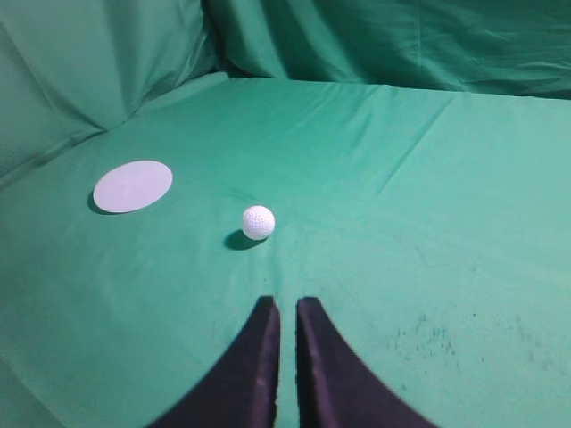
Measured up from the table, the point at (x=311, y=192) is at 0 mm.
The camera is 338 mm above the table.
